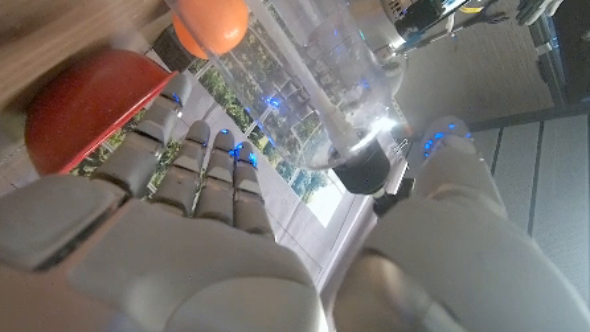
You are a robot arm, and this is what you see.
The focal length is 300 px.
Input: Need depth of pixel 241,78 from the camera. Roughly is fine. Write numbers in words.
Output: One hundred thirty-six millimetres.
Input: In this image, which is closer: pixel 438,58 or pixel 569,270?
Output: Pixel 569,270.
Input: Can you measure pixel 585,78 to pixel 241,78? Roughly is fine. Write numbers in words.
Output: Two thousand two hundred fourteen millimetres.
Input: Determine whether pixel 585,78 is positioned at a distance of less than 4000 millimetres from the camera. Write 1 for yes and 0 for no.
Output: 1
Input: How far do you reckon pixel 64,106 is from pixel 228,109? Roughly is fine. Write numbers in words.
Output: Six hundred nine millimetres.
